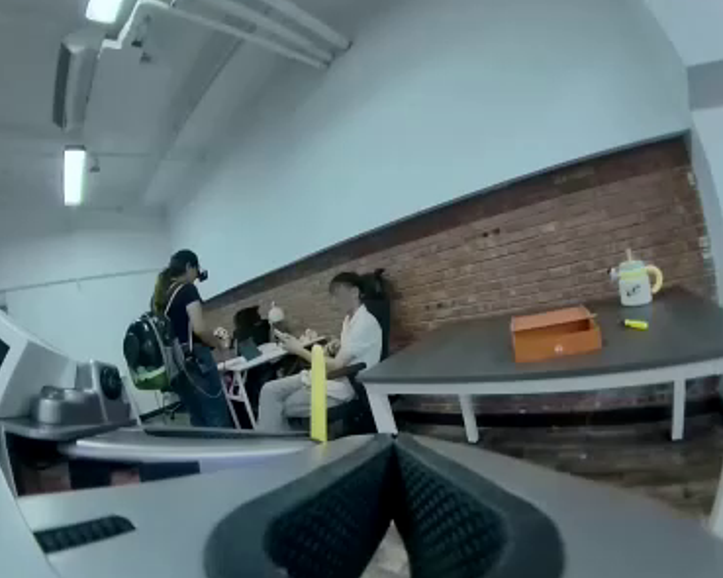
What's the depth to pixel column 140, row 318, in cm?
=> 167.8 centimetres.
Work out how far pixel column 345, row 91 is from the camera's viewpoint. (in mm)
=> 1822 millimetres.
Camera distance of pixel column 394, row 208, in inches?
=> 68.1 inches.
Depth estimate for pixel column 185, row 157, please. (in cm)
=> 322.0 centimetres.
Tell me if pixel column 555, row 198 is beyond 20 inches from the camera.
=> Yep.
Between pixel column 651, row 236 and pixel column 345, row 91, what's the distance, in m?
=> 2.015 metres.
